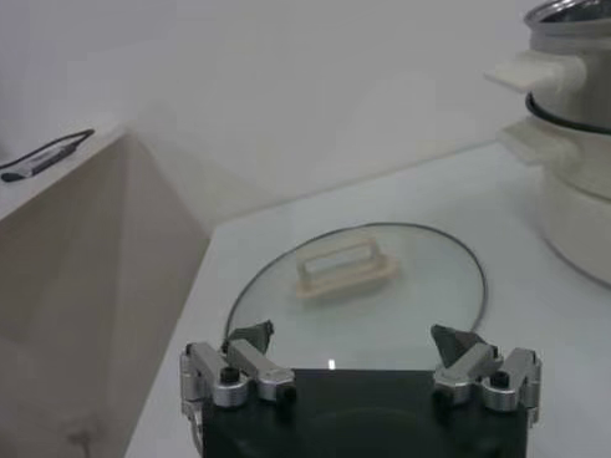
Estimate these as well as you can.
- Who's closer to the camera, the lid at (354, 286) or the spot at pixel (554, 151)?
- The spot at pixel (554, 151).
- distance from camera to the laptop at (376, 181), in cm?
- I can't see the laptop here.
